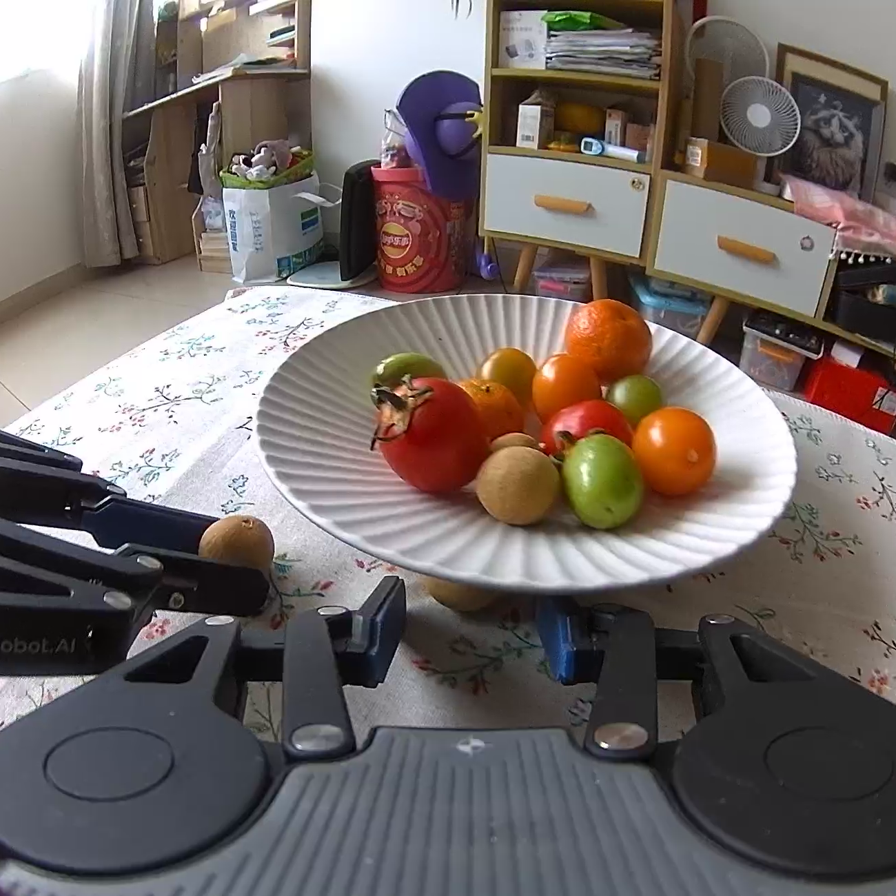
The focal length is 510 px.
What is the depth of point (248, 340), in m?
0.324
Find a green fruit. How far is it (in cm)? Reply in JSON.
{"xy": [604, 486], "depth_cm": 14.7}
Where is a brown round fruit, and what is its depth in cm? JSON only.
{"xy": [233, 540], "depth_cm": 15.3}
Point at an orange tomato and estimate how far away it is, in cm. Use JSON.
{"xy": [673, 440], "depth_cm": 15.5}
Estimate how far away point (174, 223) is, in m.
1.650
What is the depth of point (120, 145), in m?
1.360
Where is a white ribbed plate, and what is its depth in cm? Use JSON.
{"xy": [313, 409], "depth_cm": 19.1}
